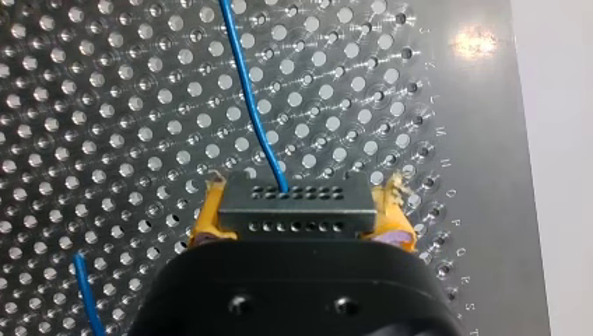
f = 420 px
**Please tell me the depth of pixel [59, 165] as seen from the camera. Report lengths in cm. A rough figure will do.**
29

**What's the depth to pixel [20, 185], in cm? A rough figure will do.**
29

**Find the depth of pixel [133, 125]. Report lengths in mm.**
275

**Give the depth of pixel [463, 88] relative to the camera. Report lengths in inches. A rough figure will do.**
10

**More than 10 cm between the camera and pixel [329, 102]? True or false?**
true

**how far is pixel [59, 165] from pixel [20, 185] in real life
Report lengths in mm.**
34

